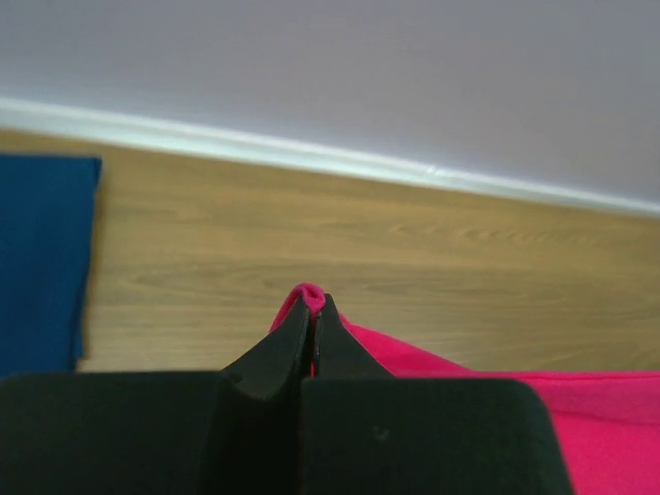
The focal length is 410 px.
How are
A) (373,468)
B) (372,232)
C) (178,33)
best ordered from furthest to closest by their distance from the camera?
(372,232) → (178,33) → (373,468)

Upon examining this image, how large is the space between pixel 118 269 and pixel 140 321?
53mm

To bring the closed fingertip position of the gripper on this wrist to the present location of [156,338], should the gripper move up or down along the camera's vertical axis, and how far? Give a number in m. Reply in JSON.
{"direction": "down", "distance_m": 0.059}

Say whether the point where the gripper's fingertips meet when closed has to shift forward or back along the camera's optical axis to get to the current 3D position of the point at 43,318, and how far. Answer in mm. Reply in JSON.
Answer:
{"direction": "forward", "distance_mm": 165}

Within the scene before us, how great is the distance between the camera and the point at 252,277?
0.41 metres

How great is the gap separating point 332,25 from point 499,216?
0.33 metres

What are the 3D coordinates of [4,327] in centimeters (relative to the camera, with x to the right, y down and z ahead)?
(-25.0, 5.7, 30.4)

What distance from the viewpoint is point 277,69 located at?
372mm

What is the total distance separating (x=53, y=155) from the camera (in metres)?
0.36

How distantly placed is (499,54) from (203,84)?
0.906 ft

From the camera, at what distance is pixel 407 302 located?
0.45 metres

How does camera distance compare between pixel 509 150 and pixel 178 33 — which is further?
pixel 509 150

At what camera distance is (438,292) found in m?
0.47

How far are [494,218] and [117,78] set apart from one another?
1.510 feet

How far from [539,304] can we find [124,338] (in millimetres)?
469

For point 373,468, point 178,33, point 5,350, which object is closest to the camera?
point 373,468

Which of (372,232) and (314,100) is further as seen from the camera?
(372,232)

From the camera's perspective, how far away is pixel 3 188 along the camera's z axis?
33.6 centimetres

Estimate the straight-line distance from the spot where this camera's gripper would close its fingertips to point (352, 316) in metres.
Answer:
0.28

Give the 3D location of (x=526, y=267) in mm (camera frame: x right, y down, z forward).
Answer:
(250, 20, 518)

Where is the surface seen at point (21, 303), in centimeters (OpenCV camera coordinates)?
(-24.4, 4.0, 31.3)

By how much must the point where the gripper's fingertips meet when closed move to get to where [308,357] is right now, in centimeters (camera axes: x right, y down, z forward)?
(0.1, 0.6, -5.5)

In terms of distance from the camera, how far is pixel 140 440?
3.1cm

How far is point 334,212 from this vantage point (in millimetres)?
460

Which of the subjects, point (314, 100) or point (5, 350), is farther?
point (314, 100)

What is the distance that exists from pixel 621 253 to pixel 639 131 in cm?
19.2

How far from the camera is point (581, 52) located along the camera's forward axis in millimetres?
357
